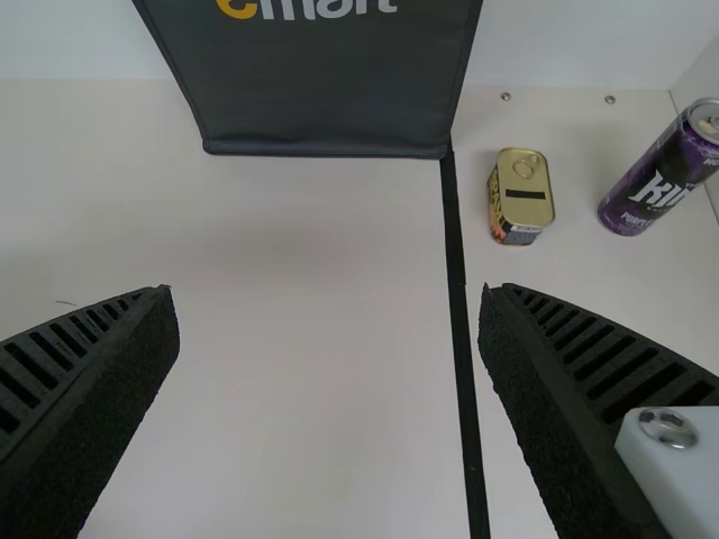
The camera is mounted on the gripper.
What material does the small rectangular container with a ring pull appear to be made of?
It appears to be made of thin metal.

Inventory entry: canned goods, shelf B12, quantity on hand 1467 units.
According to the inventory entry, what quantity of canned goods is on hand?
The quantity on hand is 1467 units.

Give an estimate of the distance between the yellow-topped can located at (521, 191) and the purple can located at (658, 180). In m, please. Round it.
0.12

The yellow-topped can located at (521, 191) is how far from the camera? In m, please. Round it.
0.47

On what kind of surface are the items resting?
A smooth, white, flat surface

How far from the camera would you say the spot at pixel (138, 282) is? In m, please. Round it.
0.47

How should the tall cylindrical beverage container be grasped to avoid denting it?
Gently, around its sides

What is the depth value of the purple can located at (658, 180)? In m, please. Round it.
0.42

